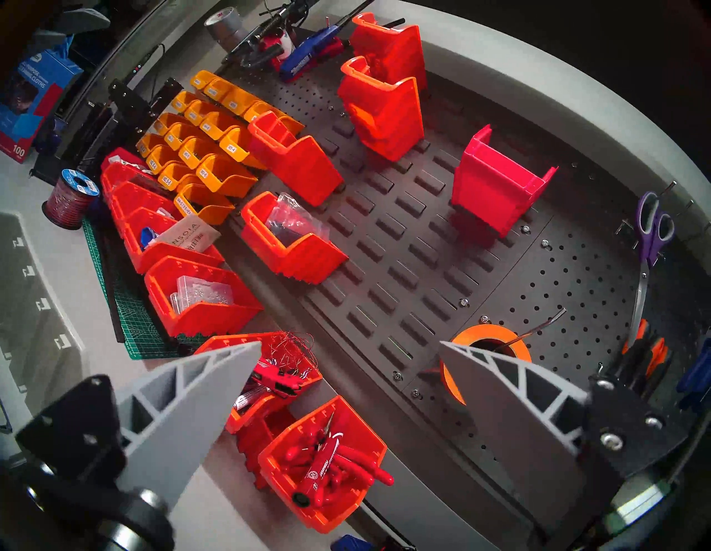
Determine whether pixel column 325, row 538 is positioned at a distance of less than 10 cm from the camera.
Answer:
No.
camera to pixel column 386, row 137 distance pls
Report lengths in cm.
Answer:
About 41.0 cm.
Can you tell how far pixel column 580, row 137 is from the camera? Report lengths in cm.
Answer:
About 48.5 cm.
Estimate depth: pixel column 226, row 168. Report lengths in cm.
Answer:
About 55.6 cm.
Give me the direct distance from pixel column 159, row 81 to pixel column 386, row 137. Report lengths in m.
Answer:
About 1.332 m.
